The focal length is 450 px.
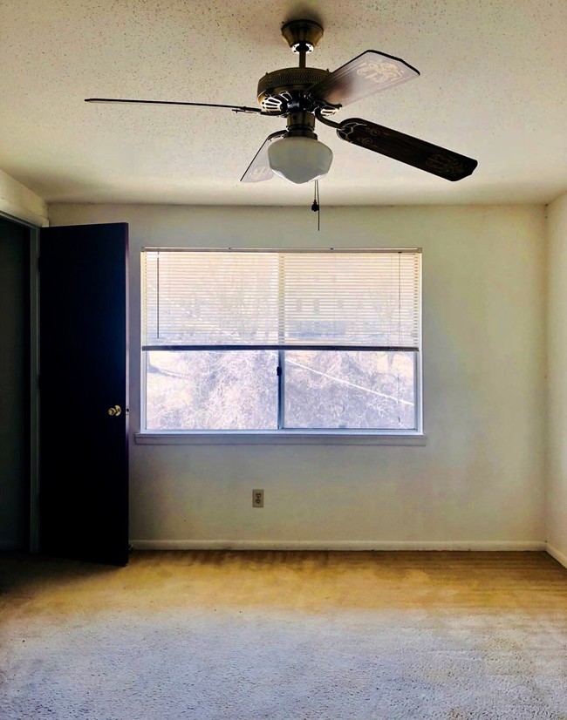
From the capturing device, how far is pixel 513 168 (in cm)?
246

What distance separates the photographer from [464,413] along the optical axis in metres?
3.15

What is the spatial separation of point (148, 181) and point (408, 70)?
1987mm

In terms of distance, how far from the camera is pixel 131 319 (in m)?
3.16

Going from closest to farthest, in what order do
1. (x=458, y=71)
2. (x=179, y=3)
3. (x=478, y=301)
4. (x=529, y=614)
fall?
(x=179, y=3) → (x=458, y=71) → (x=529, y=614) → (x=478, y=301)

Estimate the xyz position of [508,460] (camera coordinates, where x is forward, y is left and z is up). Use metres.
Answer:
(3.14, -1.55, -0.70)

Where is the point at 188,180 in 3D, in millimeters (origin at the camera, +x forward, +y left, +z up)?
(2672, 557, 1056)

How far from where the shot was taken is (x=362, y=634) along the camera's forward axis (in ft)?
7.16

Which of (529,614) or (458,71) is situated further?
(529,614)

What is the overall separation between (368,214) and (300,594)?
8.02 ft

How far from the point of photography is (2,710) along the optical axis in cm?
172

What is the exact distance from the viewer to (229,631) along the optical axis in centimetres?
220

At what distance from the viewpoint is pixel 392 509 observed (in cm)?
314

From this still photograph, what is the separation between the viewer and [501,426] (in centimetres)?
314

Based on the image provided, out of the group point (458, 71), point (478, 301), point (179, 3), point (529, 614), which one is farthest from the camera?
point (478, 301)

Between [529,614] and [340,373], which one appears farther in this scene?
[340,373]

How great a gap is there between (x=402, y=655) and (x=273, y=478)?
136cm

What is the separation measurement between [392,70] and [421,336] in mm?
2232

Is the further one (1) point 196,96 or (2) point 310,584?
(2) point 310,584

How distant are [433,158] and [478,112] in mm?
677

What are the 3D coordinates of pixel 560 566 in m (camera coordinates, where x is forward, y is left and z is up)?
(2.88, -1.76, -1.31)

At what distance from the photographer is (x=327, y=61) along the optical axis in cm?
155

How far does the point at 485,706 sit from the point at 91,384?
2.61 meters
